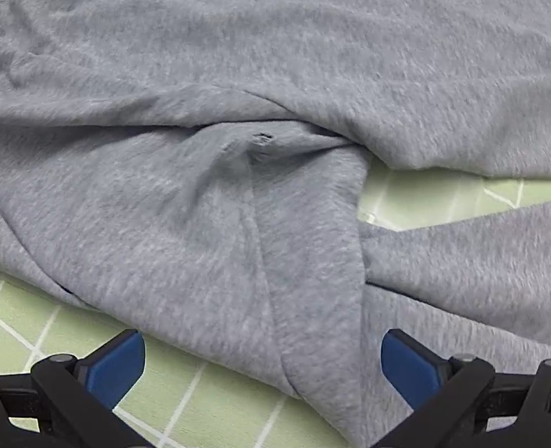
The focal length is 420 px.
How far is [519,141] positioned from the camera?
228mm

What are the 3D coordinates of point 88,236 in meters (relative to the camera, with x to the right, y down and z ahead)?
(-0.085, 0.005, 0.179)

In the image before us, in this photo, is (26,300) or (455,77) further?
(455,77)

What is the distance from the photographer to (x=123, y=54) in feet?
0.785

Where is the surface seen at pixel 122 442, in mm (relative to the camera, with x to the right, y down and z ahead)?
(-27, 38, 63)

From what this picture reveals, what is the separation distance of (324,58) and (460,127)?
0.090 metres

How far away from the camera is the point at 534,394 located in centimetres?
7.6

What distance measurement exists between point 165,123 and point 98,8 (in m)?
0.121

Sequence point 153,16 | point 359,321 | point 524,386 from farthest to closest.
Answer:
point 153,16 → point 359,321 → point 524,386

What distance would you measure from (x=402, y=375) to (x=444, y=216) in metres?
0.116

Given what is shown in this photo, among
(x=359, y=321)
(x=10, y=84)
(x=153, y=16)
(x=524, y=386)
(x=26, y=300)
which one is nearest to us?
(x=524, y=386)

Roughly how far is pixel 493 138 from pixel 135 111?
0.638 feet

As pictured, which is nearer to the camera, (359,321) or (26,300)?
(359,321)

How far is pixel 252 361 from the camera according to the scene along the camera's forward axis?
160 millimetres

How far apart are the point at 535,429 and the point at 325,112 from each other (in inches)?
6.53

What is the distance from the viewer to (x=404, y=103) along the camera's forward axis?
0.209 metres

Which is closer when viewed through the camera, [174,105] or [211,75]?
[174,105]

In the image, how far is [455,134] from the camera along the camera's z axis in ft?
0.665

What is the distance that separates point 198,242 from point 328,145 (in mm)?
77

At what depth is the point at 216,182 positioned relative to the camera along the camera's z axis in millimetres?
195

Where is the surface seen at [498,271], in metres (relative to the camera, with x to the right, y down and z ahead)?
(0.112, 0.023, 0.190)

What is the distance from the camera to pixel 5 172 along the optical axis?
20.3 cm

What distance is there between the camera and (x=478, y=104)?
0.213 meters
